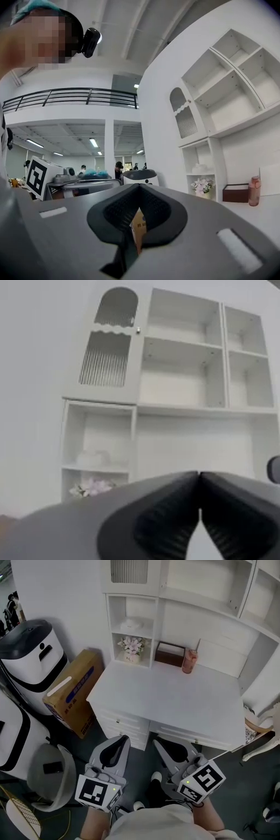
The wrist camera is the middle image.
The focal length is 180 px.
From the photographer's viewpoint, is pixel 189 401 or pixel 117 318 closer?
pixel 117 318

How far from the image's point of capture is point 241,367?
2.982 ft

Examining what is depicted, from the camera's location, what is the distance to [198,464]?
36.91 inches

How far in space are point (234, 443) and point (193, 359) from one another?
0.56 m

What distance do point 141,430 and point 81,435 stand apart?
0.30 m

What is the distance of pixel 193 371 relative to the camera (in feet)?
3.24

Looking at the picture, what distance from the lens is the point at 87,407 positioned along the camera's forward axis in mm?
764

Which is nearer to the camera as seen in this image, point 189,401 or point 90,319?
point 90,319

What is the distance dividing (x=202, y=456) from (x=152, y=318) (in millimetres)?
903

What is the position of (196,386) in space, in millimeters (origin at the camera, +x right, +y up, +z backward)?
(323, 195, -978)

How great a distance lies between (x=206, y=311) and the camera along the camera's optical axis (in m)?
0.88

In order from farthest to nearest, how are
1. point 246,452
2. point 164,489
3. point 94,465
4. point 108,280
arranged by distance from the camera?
point 246,452, point 108,280, point 94,465, point 164,489

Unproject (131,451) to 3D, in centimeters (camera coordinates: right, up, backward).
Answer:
(-3.3, -12.2, -70.7)

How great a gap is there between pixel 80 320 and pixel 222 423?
42.32 inches

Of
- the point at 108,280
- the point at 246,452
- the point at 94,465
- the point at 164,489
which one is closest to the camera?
the point at 164,489

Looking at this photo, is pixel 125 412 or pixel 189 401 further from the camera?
pixel 189 401

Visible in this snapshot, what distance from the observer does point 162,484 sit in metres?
0.09

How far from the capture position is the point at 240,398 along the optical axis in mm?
961

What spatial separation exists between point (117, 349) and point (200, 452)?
2.237 feet

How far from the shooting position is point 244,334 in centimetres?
97.1

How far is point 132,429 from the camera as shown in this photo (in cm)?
71.0

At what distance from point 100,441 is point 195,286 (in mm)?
1266

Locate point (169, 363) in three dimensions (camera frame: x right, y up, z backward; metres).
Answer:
(0.163, 0.329, -0.993)
